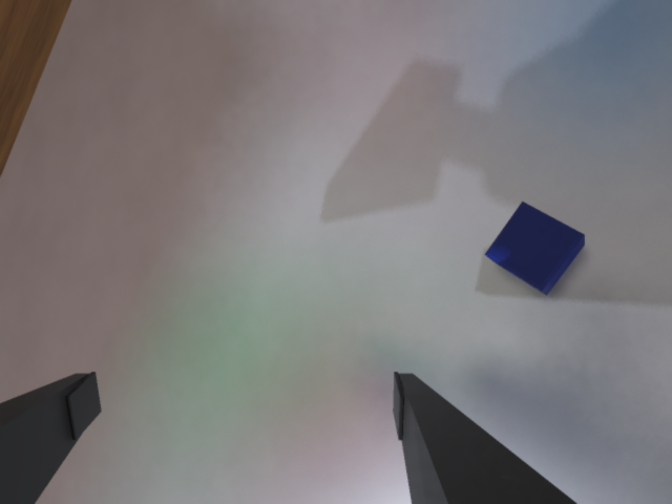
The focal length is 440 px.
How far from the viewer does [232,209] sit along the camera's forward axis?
254mm

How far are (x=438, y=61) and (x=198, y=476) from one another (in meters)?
0.24

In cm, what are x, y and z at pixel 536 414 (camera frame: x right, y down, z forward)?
(7.4, 6.0, 16.4)

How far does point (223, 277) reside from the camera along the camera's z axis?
0.25 meters

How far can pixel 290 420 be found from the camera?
213 mm

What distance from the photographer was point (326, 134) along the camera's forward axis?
0.23 meters

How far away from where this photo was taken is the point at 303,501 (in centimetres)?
20.3

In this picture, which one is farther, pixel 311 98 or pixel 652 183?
pixel 311 98

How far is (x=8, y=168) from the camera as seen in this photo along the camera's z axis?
392 mm

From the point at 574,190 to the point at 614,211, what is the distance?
0.02m

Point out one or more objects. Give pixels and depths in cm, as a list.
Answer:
- block (536, 247): 15.2 cm

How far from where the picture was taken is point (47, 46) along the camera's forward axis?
17.79 inches

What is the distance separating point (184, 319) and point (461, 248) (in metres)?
0.16

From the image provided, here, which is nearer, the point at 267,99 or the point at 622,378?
the point at 622,378

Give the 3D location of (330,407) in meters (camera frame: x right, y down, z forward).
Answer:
(-0.003, 0.072, 0.204)

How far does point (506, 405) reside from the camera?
169 mm

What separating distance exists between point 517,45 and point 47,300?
0.35m

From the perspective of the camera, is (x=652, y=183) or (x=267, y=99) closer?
(x=652, y=183)
